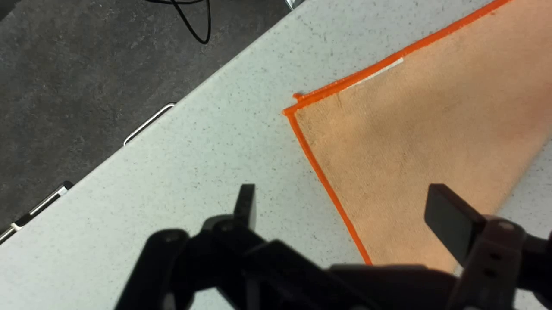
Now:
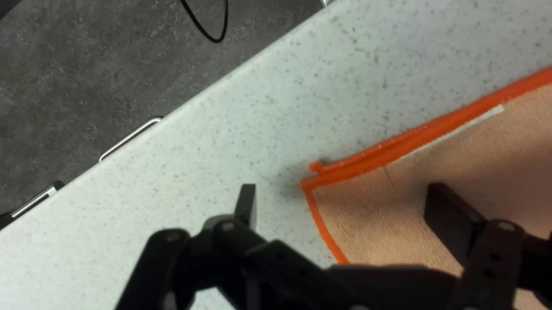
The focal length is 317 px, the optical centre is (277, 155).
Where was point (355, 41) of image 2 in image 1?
[312, 29]
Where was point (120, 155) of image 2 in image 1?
[163, 119]
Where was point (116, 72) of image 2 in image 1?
[100, 84]
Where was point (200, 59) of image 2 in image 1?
[181, 65]
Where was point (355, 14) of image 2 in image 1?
[310, 13]
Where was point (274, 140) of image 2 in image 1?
[268, 96]
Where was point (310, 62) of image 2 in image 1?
[287, 43]
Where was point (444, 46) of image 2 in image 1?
[361, 28]
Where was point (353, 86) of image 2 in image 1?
[313, 56]
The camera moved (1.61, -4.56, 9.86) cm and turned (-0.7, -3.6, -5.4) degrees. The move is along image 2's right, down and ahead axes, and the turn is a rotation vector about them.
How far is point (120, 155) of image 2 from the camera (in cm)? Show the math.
In image 1: (163, 119)
Lens distortion: small
With the camera's turn undone = (163, 119) rotated by (0.7, 3.6, 5.4) degrees = (189, 106)
Shift in x = 189 - 120 = 69 px
Pixels from centre = 189 - 277 = -88 px
Depth = (focal length * move right - pixels from centre * move ahead) / shift = (317 * 1.61 - (-88) * 9.86) / 69 = (510.37 - (-867.68)) / 69 = 1378.05 / 69 = 20.0 cm
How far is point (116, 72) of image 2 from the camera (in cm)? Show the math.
In image 1: (100, 84)
Lens distortion: small
With the camera's turn undone = (100, 84) rotated by (0.7, 3.6, 5.4) degrees = (132, 67)
Shift in x = 132 - 116 = 16 px
Pixels from centre = 132 - 277 = -145 px
Depth = (focal length * move right - pixels from centre * move ahead) / shift = (317 * 1.61 - (-145) * 9.86) / 16 = (510.37 - (-1429.7)) / 16 = 1940.07 / 16 = 121.3 cm
